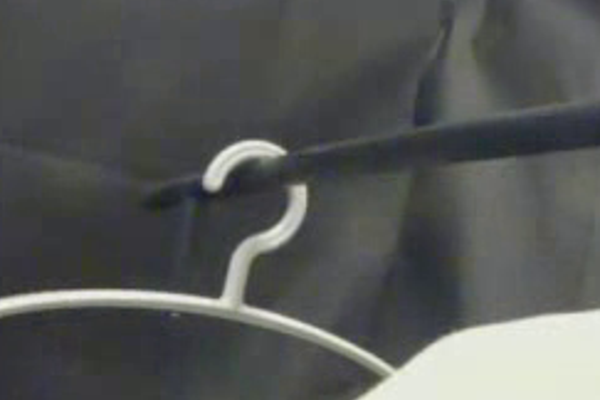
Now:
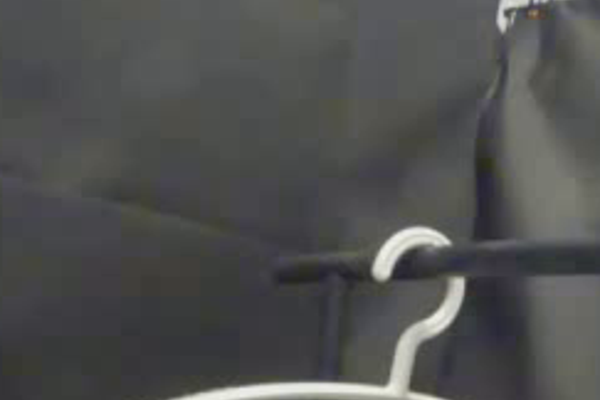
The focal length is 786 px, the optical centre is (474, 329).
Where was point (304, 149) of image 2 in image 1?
[238, 107]
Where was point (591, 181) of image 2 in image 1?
hidden
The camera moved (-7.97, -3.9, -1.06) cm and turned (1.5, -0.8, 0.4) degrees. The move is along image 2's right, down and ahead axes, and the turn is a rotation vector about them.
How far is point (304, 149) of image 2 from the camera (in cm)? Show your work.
In image 1: (238, 107)
Lens distortion: too large to triangulate
Depth ≈ 102.1 cm
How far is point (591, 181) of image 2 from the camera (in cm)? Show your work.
In image 1: hidden, so can't triangulate
Depth ≈ 117.2 cm
